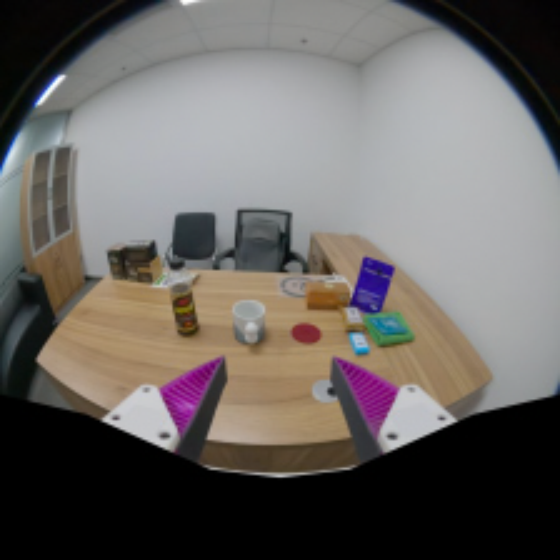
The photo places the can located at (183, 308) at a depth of 0.54 m.
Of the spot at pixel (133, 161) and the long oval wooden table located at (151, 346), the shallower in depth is the long oval wooden table located at (151, 346).
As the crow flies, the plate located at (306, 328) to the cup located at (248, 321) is 0.21 m.
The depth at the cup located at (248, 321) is 0.55 m.
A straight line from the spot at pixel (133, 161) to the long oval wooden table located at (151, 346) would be 1.97 m long.
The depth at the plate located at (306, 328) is 0.67 m.
